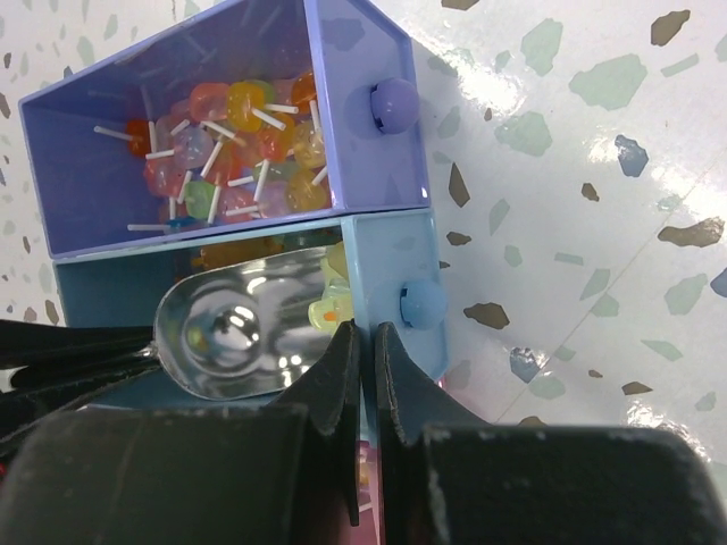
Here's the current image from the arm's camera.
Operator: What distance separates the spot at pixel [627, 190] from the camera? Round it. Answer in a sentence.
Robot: The spot at pixel [627, 190] has a depth from the camera of 16 centimeters.
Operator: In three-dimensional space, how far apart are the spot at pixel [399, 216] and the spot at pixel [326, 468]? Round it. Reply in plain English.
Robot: Straight-line distance, the spot at pixel [399, 216] to the spot at pixel [326, 468]: 12 centimeters.
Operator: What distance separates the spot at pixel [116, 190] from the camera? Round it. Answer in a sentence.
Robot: The estimated depth of the spot at pixel [116, 190] from the camera is 24 centimeters.
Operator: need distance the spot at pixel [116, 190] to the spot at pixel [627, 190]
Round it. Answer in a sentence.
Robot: A string stretched from the spot at pixel [116, 190] to the spot at pixel [627, 190] would measure 24 centimeters.
